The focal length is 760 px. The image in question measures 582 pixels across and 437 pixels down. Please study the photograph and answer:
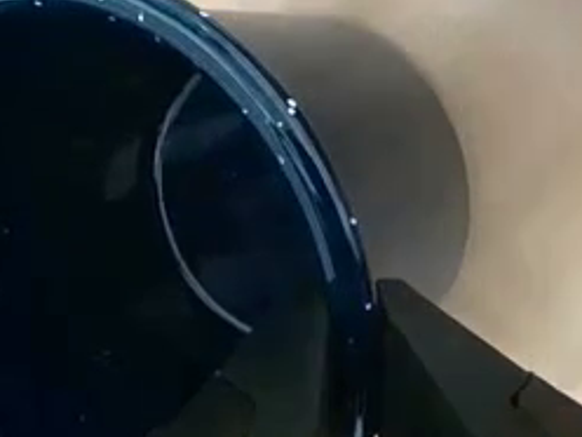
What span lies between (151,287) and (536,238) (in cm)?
8.8

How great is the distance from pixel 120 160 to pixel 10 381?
2.01 inches

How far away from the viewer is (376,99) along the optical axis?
157 mm

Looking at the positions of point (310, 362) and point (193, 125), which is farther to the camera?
point (193, 125)

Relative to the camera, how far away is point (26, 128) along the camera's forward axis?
0.146 meters

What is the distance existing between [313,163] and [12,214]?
0.279ft

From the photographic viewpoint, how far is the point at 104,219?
16.9 centimetres

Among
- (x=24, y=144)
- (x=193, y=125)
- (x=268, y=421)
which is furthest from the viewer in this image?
(x=193, y=125)

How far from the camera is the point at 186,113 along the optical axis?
167 mm

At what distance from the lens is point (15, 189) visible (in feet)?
0.499

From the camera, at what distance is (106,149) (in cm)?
16.3

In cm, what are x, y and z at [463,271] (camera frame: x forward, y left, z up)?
(18.0, -4.1, -1.2)

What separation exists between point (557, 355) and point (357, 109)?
0.253ft

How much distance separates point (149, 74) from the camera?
15.3 centimetres

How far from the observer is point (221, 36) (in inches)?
3.70

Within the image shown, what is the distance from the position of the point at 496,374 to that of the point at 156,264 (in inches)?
4.47

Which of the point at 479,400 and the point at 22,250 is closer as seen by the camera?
the point at 479,400

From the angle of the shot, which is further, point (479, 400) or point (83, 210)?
point (83, 210)

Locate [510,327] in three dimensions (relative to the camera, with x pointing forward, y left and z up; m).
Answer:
(0.178, -0.051, -0.025)

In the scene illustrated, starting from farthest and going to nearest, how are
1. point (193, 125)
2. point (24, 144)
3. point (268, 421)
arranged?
point (193, 125) → point (24, 144) → point (268, 421)

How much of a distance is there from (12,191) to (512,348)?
0.382 ft

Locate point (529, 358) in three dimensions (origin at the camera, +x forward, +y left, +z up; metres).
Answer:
(0.178, -0.055, -0.032)

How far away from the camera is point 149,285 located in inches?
6.91
